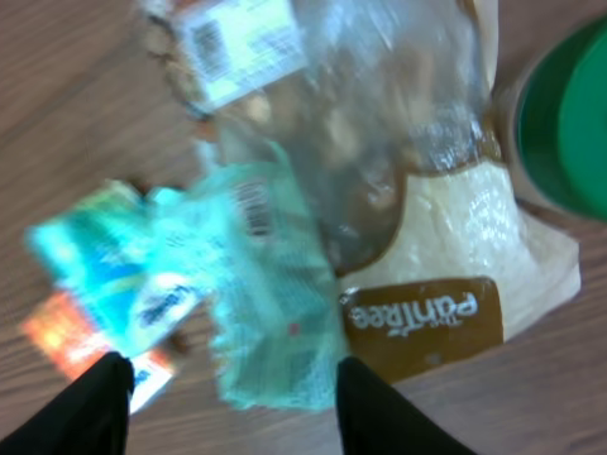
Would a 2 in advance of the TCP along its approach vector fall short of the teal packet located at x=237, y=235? Yep
